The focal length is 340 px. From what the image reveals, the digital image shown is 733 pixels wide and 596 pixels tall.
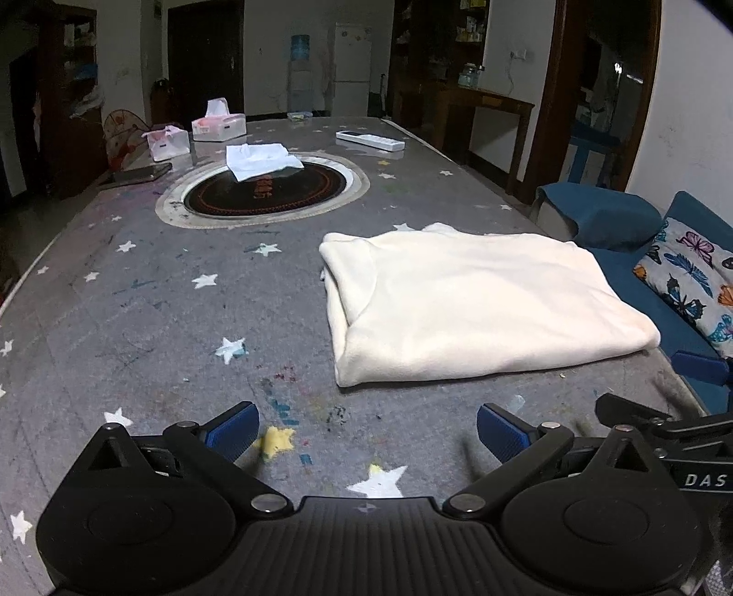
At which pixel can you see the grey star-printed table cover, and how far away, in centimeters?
[137,321], 22.5 centimeters

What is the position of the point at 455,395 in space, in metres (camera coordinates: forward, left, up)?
(0.198, -0.052, -0.044)

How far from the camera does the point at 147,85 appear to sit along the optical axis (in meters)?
2.547

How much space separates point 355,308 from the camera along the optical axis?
0.214m

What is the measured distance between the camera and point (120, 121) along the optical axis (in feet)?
8.228

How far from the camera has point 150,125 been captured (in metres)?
2.774

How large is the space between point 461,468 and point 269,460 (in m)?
0.100

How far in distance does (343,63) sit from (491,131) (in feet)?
7.527

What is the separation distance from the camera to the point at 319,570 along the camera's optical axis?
4.3cm

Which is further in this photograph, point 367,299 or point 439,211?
point 439,211

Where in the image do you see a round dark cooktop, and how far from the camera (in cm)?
[270, 190], 42.9 cm

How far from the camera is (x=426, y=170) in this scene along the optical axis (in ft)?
1.704

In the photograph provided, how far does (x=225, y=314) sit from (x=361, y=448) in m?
0.141

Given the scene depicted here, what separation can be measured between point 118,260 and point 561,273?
17.34 inches

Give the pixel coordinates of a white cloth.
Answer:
(260, 160)

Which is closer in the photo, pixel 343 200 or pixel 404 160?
pixel 343 200

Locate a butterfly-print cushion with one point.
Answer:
(691, 279)

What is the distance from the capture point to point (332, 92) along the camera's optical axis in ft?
11.732

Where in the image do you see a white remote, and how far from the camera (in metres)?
(370, 140), 0.607 metres

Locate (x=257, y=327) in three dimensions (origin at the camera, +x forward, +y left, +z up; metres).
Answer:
(0.229, 0.078, -0.004)

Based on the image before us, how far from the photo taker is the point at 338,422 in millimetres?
181

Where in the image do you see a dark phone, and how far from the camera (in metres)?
[137, 175], 0.487 metres

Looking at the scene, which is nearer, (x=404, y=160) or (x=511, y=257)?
(x=511, y=257)
